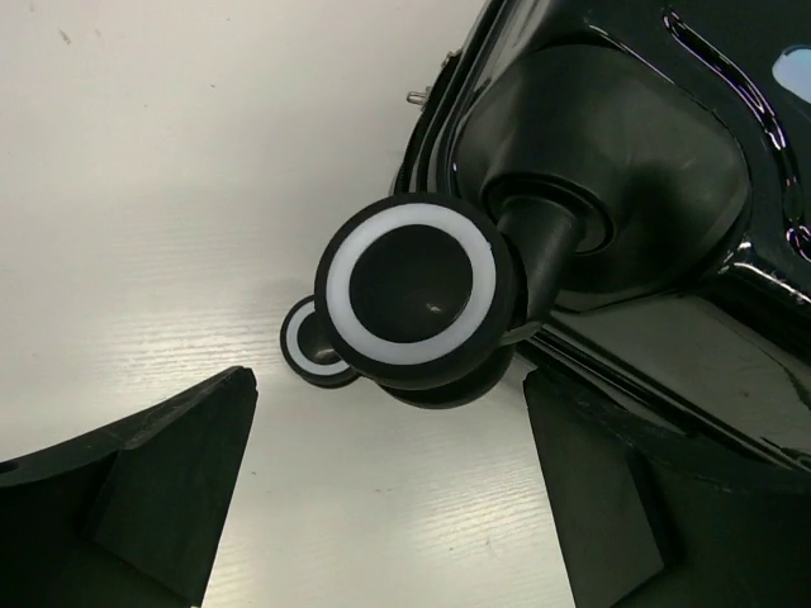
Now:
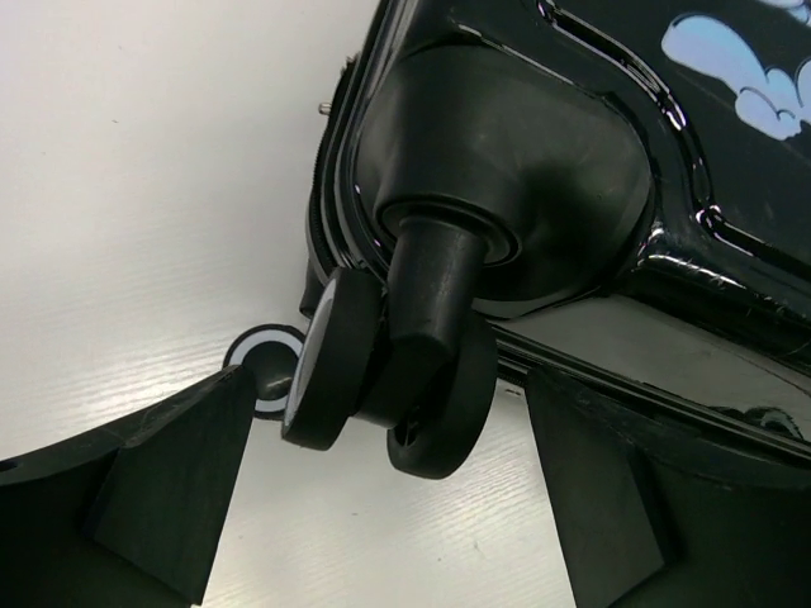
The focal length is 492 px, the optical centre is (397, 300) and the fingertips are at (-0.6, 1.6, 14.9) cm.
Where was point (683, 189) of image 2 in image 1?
[776, 206]
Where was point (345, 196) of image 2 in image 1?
[440, 174]
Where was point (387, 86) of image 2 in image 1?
[508, 76]
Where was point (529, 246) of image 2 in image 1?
[620, 239]
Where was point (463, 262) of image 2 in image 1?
[560, 245]
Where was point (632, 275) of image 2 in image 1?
[715, 279]
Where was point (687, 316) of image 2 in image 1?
[758, 326]
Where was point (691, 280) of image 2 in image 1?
[770, 292]
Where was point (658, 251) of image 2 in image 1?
[744, 260]
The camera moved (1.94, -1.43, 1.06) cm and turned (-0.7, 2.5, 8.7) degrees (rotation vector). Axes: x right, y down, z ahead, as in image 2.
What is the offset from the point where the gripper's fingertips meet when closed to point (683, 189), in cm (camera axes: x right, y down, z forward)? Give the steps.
Match in image 1: (776, 206)
Lens distortion: too large to triangulate
Estimated depth ≈ 14.6 cm
Right of the camera ≈ 8.7 cm
Down from the camera ≈ -3.3 cm
From the fingertips = (right, down, depth) − fingertips = (8.7, -3.3, 14.6) − (-0.6, 1.6, 14.9) = (9.3, -4.9, -0.3) cm
If I closed now, would that point be between the fingertips? no
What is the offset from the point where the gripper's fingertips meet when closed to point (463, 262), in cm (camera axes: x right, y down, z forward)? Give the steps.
Match in image 1: (560, 245)
Lens distortion: small
With the camera's turn undone = (560, 245) rotated by (0.7, -2.5, -8.7) degrees = (526, 218)
Disparity in x = 526 − 463 = 63 px
Pixels from centre = 526 − 397 = 129 px
Depth = (focal length × move right − pixels from centre × move ahead) ÷ disparity = (492 × 1.94 − 129 × 1.06) ÷ 63 = (954.48 − 136.74) ÷ 63 = 817.74 ÷ 63 = 13.0 cm
Right of the camera = (x − centre x) × depth ÷ focal length = (463 − 397) × 13.0 ÷ 492 = 1.7 cm
Down from the camera = (y − centre y) × depth ÷ focal length = (262 − 300) × 13.0 ÷ 492 = -1.0 cm
From the fingertips = (right, down, depth) − fingertips = (1.7, -1.0, 13.0) − (-0.6, 1.6, 14.9) = (2.3, -2.6, -1.9) cm
If I closed now, would that point be between the fingertips? no
